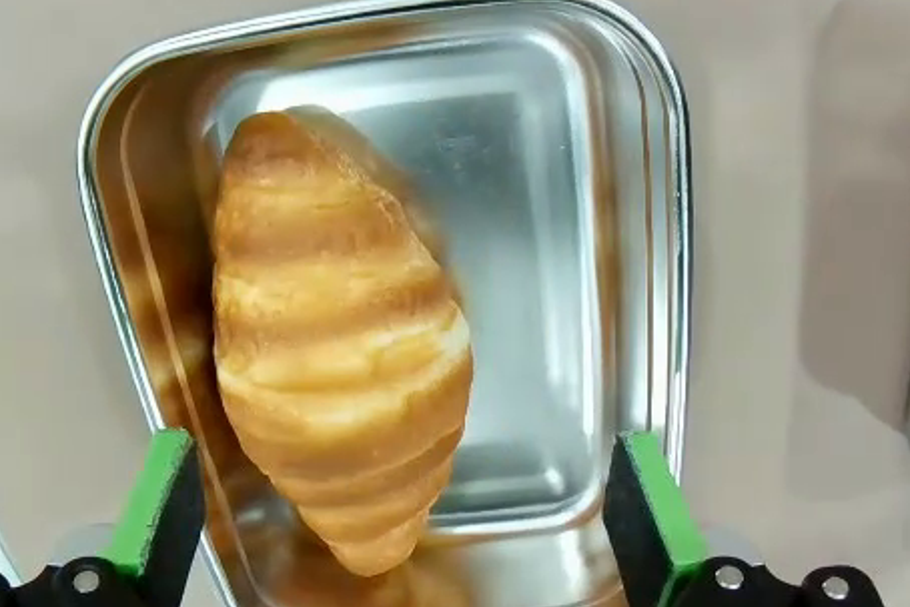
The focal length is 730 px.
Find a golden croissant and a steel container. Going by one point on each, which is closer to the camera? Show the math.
Golden croissant: pixel (337, 331), depth ≈ 17.1 cm
Steel container: pixel (672, 251), depth ≈ 14.7 cm
Compare the depths: 14.7 < 17.1
Closer to the camera: steel container
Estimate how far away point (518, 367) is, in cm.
21.7
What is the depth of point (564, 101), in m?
0.186
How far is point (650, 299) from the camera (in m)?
0.165
